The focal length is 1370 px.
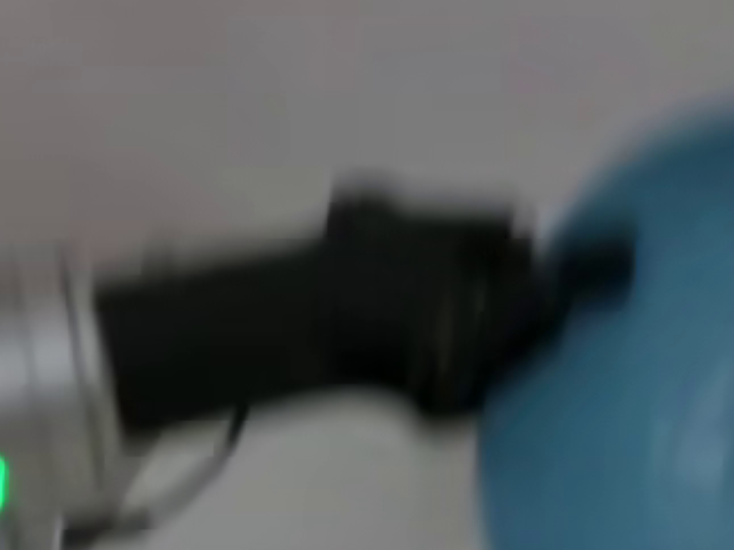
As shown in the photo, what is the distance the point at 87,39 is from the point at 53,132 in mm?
102

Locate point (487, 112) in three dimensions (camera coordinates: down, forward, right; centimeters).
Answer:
(-7.4, 63.5, 5.5)

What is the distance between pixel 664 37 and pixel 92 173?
0.395 m

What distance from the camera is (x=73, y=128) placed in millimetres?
793

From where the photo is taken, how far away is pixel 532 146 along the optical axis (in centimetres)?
64.2

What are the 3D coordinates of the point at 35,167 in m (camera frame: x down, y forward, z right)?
(-0.065, 0.842, -0.201)

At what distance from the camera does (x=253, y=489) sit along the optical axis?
751 mm

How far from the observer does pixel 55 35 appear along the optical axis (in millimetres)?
724

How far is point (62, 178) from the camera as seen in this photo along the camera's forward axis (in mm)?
844

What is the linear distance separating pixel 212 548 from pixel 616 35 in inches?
14.03

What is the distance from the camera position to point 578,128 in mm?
620

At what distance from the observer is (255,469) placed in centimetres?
76.4

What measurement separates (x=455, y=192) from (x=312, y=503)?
0.573 feet

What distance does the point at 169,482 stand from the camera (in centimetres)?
82.5

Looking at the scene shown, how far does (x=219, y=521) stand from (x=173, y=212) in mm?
193

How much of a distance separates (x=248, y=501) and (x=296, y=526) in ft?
0.197

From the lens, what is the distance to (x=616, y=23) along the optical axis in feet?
1.829

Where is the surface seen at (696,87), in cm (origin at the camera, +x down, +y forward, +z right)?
(-7.6, 56.8, 13.4)
